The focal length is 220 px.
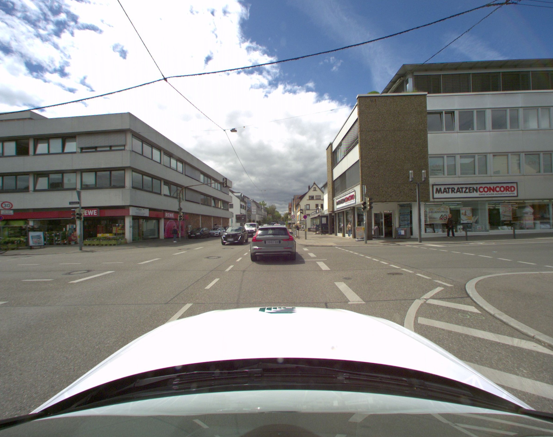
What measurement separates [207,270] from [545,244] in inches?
625

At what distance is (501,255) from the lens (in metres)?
8.59

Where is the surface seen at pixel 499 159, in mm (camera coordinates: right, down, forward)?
(16783, -4366, 17129)

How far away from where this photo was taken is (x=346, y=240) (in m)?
18.0

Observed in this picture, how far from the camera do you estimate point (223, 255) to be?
434 inches

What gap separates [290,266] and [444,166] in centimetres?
1620

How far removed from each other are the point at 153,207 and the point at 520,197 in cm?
3244

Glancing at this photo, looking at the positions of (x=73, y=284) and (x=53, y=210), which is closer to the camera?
(x=73, y=284)

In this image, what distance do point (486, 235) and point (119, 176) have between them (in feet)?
112

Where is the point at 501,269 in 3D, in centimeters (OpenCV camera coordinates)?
(623, 140, 626)

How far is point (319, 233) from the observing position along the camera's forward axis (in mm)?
33548

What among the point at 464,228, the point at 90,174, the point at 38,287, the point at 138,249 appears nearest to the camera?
the point at 38,287

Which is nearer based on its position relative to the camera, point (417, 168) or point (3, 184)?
point (417, 168)

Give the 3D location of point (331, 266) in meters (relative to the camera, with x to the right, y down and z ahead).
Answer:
(1.87, 1.62, 7.73)

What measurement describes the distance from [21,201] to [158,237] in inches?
499

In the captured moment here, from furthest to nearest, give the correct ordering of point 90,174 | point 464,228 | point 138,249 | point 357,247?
point 90,174 → point 464,228 → point 138,249 → point 357,247

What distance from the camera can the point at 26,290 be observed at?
214 inches

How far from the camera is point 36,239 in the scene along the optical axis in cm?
1863

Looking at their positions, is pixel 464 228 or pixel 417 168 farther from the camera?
pixel 464 228

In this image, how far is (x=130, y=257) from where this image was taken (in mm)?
11617

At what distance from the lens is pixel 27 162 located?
22004 millimetres

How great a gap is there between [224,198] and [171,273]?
4250 centimetres

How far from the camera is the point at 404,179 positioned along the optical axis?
1677cm
